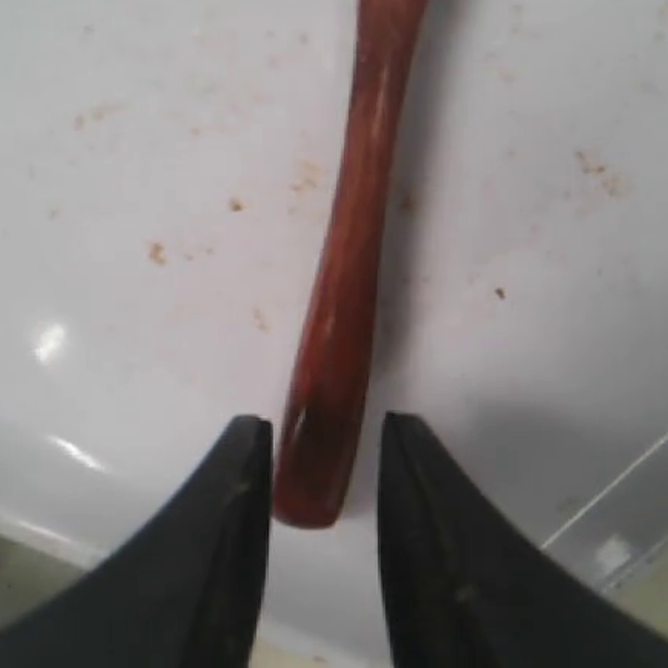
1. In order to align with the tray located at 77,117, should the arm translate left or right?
left
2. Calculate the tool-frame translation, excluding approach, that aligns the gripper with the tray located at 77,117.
left 39mm, up 53mm
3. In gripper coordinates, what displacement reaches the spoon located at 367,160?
right 6mm, up 46mm, forward 17mm
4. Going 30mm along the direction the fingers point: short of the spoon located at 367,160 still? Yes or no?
no
